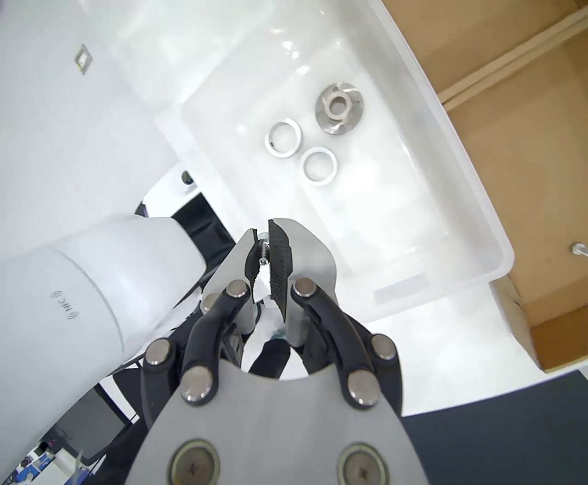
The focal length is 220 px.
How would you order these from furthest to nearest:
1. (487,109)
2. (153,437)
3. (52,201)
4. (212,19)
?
1. (52,201)
2. (212,19)
3. (487,109)
4. (153,437)

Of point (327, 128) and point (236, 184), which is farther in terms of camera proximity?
point (236, 184)

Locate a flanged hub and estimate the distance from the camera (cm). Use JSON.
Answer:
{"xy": [338, 108], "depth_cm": 24.8}

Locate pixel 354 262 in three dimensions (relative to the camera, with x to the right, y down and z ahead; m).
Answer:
(0.103, 0.039, 0.315)

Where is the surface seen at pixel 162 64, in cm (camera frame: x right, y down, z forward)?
(-17.5, -25.1, 31.6)

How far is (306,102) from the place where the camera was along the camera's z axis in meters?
0.271

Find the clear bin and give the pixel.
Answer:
(391, 205)

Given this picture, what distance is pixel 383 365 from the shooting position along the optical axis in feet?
0.216

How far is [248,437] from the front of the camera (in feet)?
0.161

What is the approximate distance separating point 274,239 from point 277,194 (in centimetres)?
20.8

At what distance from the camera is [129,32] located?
0.316 meters

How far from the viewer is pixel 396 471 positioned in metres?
0.043

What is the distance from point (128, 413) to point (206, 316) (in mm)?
1856

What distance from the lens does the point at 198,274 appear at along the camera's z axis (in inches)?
17.06

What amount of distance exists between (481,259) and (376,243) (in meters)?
0.116

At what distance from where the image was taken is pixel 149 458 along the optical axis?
0.146 feet

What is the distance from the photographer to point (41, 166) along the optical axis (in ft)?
4.845

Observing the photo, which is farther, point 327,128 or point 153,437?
point 327,128

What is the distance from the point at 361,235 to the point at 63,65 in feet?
6.146

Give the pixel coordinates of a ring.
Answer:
(282, 138)
